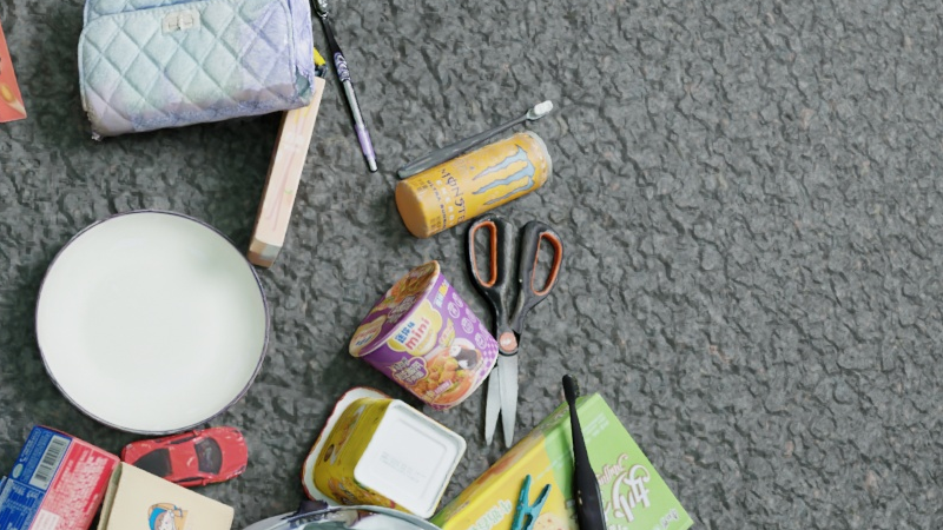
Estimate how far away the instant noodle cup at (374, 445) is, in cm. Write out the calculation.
Endpoints: (321, 431), (444, 491)
Real size ≈ 11.8 cm
Size in the image = √((444 - 321)² + (491 - 431)²) = 137 px
Focal length ≈ 1080 px
Distance from the camera = focal length · real size / size in the image = 1080 · 11.8 / 137 = 93.0 cm
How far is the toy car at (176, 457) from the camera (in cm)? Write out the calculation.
Endpoints: (124, 462), (245, 439)
Real size ≈ 10.5 cm
Size in the image = √((245 - 124)² + (462 - 439)²) = 123 px
Distance from the camera = focal length · real size / size in the image = 1080 · 10.5 / 123 = 92.2 cm
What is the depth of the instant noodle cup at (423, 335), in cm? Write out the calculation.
Endpoints: (381, 298), (482, 383)
Real size ≈ 11.8 cm
Size in the image = √((482 - 381)² + (383 - 298)²) = 132 px
Distance from the camera = focal length · real size / size in the image = 1080 · 11.8 / 132 = 96.5 cm
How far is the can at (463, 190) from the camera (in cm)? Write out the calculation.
Endpoints: (399, 214), (548, 151)
Real size ≈ 15.3 cm
Size in the image = √((548 - 399)² + (214 - 151)²) = 162 px
Distance from the camera = focal length · real size / size in the image = 1080 · 15.3 / 162 = 102.0 cm
